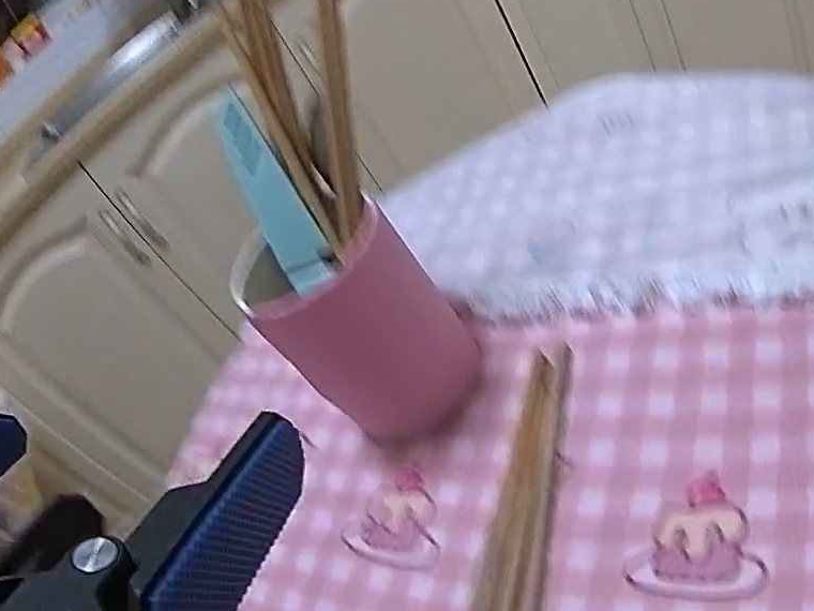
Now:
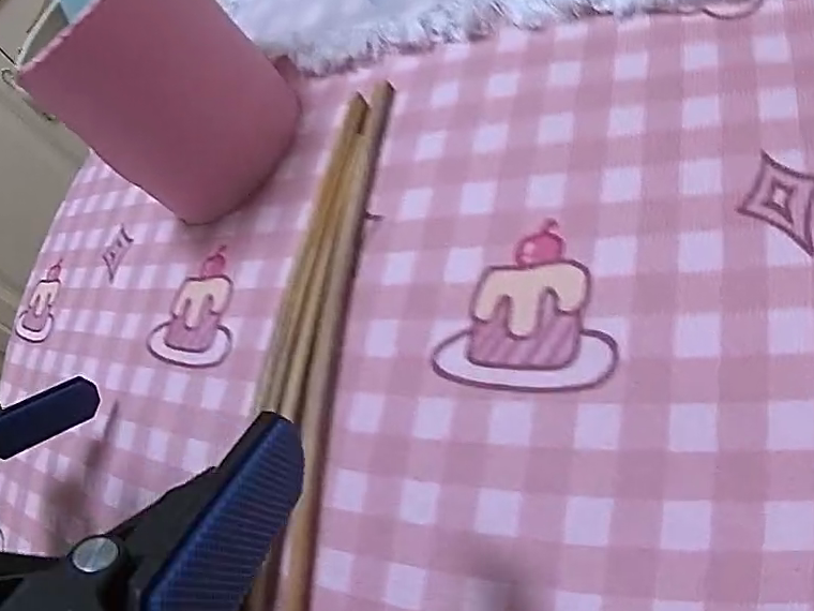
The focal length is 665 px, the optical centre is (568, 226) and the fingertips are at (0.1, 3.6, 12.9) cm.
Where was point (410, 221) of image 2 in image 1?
[598, 466]
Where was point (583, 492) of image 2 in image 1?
out of view
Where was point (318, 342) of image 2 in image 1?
[528, 557]
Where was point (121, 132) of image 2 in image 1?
[343, 375]
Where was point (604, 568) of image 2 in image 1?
out of view
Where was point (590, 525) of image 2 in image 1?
out of view
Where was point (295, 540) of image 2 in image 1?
out of view
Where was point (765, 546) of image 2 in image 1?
out of view
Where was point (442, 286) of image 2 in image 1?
[629, 518]
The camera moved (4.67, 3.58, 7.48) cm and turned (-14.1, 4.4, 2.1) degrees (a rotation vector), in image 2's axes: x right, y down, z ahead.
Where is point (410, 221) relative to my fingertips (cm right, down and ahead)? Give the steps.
Same point in image 1: (598, 466)
Lens distortion: small
Without the rotation = (598, 466) rotated by (14.1, -4.4, -2.1) degrees = (552, 292)
Disparity in x = 552 − 410 = 142 px
Pixels from centre = 552 − 568 = -16 px
Depth = (focal length × move right − pixels from centre × move ahead) ÷ disparity = (665 × 4.67 − (-16) × 7.48) ÷ 142 = (3105.55 − (-119.68)) ÷ 142 = 3225.23 ÷ 142 = 22.7 cm
Right of the camera = (x − centre x) × depth ÷ focal length = (410 − 568) × 22.7 ÷ 665 = -5.4 cm
Down from the camera = (y − centre y) × depth ÷ focal length = (221 − 226) × 22.7 ÷ 665 = -0.2 cm
Offset = (right, down, depth) − fingertips = (-5.4, -0.2, 22.7) − (0.1, 3.6, 12.9) = (-5.5, -3.8, 9.8) cm
Would the fingertips close on that exact spot? no
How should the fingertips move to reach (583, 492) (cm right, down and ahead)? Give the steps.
Same point in image 1: out of view, so can't triangulate
Estimated depth ≈ 15.4 cm
Right of the camera ≈ 0.4 cm
Down from the camera ≈ 6.6 cm
Offset = (right, down, depth) − fingertips = (0.4, 6.6, 15.4) − (0.1, 3.6, 12.9) = (0.3, 3.0, 2.5) cm
Would the fingertips close on that exact spot? no
